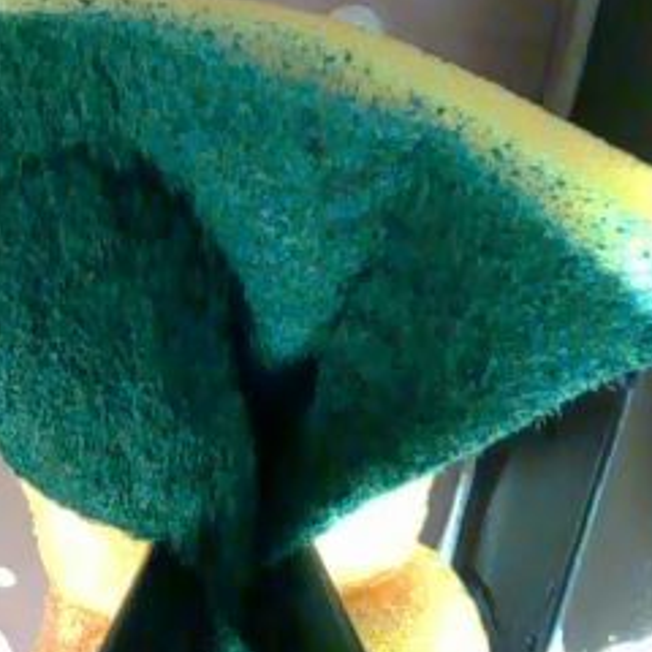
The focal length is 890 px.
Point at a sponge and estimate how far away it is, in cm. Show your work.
Location: (273, 262)
Endpoints: (123, 528), (384, 39)
Size in the image = √((384 - 123)² + (528 - 39)²) = 554 px
Real size ≈ 5.3 cm
Depth = focal length · real size / size in the image = 890 · 5.3 / 554 = 8.5 cm
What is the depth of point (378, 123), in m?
0.077
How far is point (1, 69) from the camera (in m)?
0.081
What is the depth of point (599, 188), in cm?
7.6
